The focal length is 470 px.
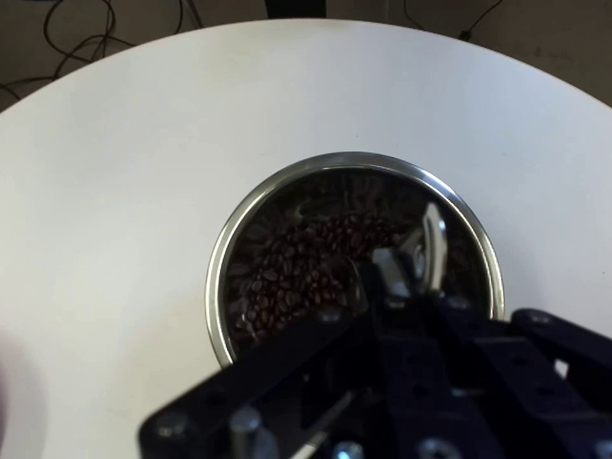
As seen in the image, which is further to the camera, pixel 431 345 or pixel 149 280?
pixel 149 280

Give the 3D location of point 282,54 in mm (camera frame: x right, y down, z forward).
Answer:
(-23, -165, 441)

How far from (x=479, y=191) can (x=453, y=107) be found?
0.264 ft

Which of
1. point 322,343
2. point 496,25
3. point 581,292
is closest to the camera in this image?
point 322,343

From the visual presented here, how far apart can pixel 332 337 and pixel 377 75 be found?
1.198 ft

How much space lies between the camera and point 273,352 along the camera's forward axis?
0.106 m

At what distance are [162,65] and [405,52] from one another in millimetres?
230

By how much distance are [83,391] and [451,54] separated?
1.434 feet

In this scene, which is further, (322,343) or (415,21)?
(415,21)

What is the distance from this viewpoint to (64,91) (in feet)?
1.476

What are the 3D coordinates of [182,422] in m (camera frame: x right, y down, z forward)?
(-0.022, 0.035, 0.084)

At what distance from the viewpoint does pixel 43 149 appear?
439 mm

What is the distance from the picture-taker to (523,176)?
0.403 metres

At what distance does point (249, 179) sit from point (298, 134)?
60mm

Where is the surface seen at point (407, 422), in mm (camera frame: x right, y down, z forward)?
(17, 32, 76)

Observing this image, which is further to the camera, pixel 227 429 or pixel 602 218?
pixel 602 218

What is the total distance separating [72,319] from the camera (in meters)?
0.403

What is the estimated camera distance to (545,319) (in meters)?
0.120

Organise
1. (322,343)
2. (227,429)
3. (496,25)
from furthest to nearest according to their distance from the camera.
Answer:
(496,25), (322,343), (227,429)

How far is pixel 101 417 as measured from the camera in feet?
1.263

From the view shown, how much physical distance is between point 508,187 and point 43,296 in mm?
415

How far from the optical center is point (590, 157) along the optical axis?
0.402 meters

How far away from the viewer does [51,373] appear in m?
0.395
